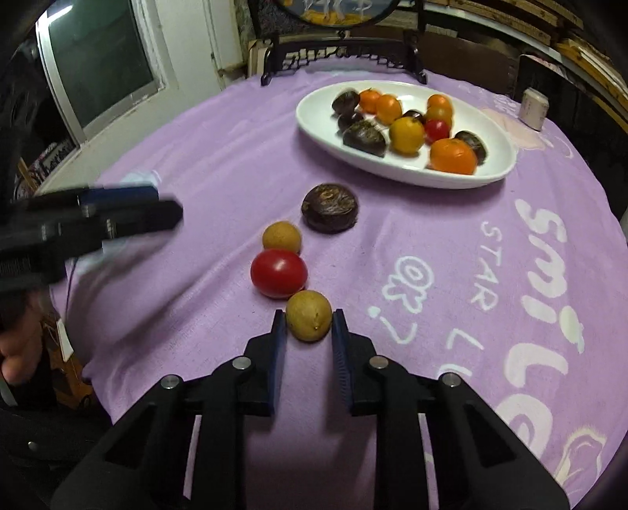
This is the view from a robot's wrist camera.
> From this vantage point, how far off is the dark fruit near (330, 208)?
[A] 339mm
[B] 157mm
[B]
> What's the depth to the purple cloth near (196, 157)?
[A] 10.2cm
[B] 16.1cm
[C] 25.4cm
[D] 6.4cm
[C]
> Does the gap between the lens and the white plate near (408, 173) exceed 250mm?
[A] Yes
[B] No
[B]
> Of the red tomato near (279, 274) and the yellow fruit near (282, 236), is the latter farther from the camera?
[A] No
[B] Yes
[B]
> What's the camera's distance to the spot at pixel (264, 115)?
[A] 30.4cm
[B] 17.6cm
[A]
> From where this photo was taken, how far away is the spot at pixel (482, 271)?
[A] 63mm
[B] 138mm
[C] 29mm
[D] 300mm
[B]
